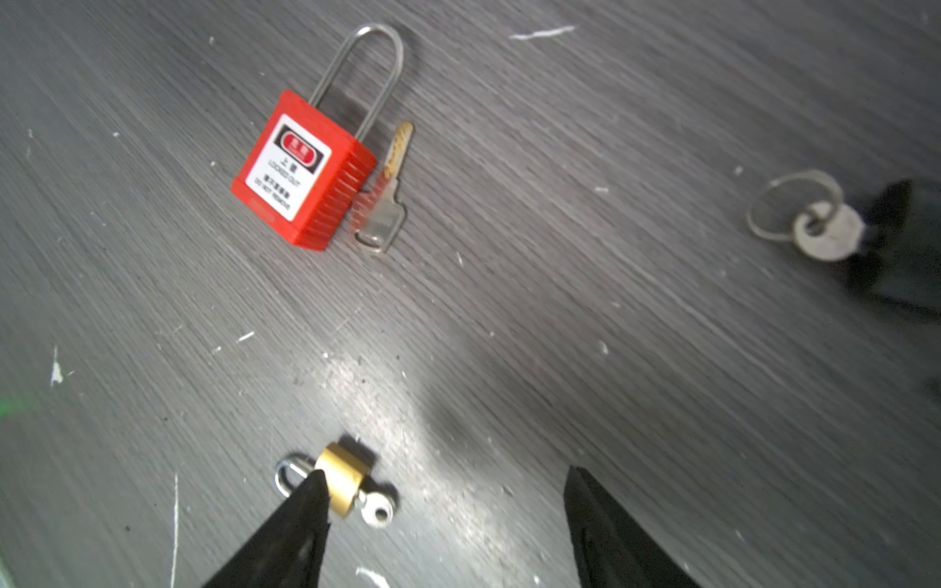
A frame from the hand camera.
Operator: If a scanner swept across the photo starting from its right edge, which would it reach first, the small key at <377, 209> or the silver key at <834, 243>?
Robot: The silver key.
Operator: Tap the silver key at <834, 243> on its right side, camera view. Does the silver key at <834, 243> end up farther or closer, relative to the small key at <377, 209>?
Robot: Closer.
Operator: Taking image rows numbered from the bottom, is the row of the brass lock at <341, 466> minus the row of the silver key at <834, 243> negative or positive?
Robot: Negative.
